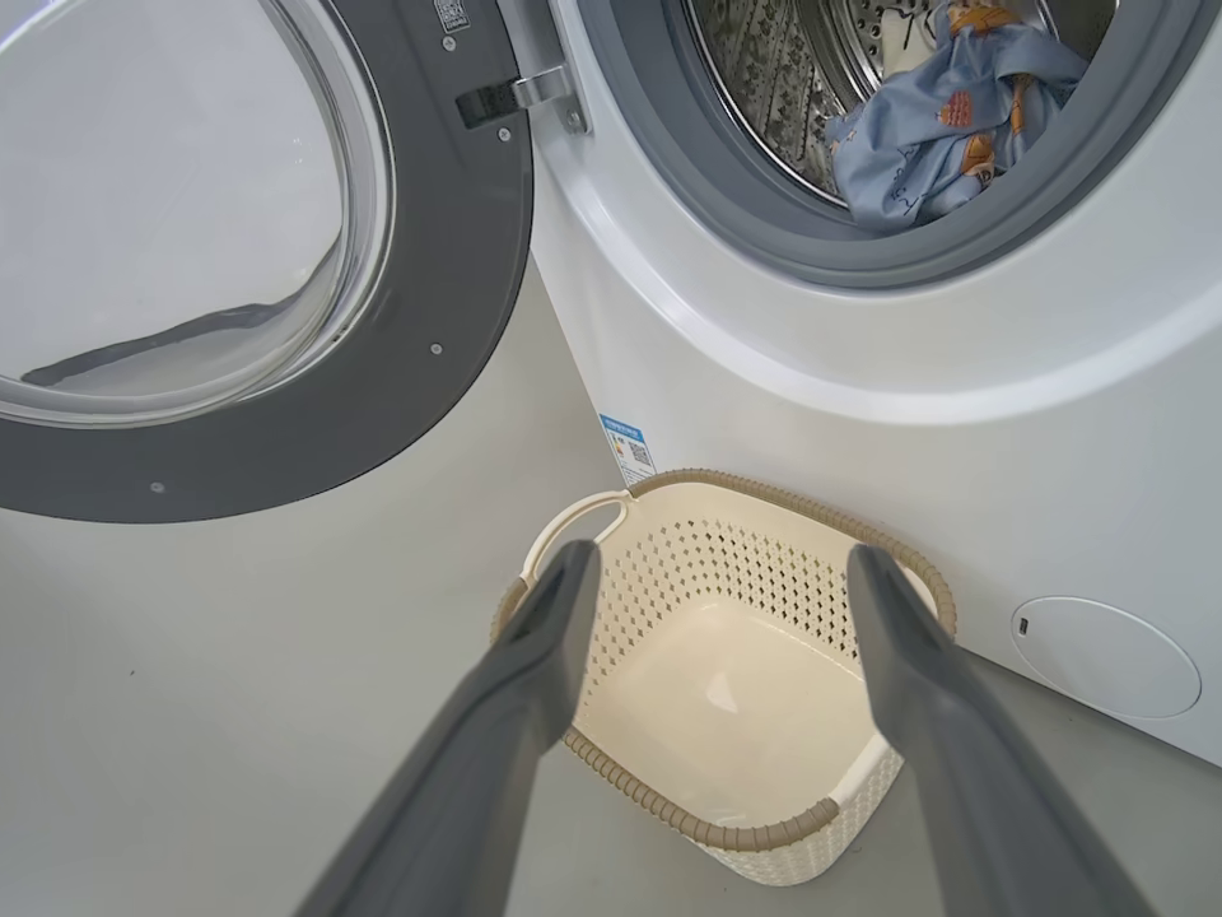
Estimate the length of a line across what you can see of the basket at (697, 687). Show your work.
Physical size: about 22.0 cm
Opposite edges: (630, 796), (813, 502)
Size in the image = sqrt((813 - 630)^2 + (796 - 502)^2) = 346 px
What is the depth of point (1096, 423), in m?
0.285
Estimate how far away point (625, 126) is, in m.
0.365
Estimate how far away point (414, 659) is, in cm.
54.9
